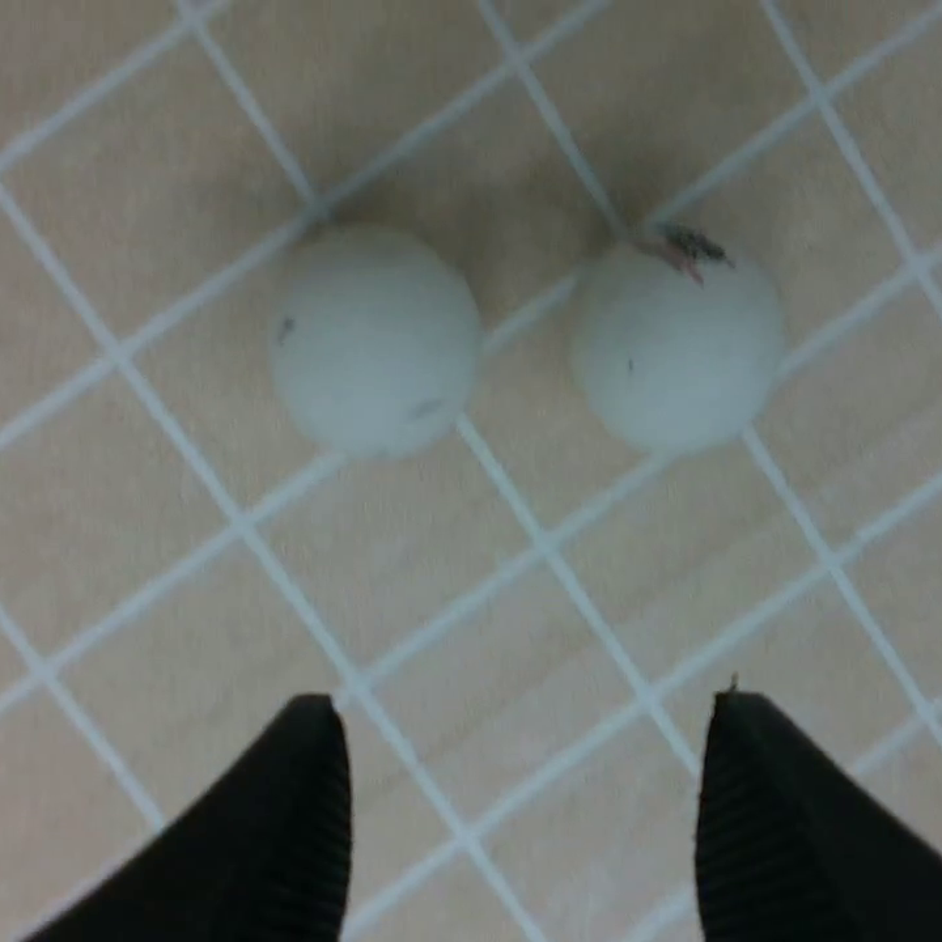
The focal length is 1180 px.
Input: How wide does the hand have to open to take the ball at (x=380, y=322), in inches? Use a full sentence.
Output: The span of the ball at (x=380, y=322) from edge to edge is 1.4 inches.
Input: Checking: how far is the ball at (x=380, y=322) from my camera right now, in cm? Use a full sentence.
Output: The depth of the ball at (x=380, y=322) is 19.7 centimetres.
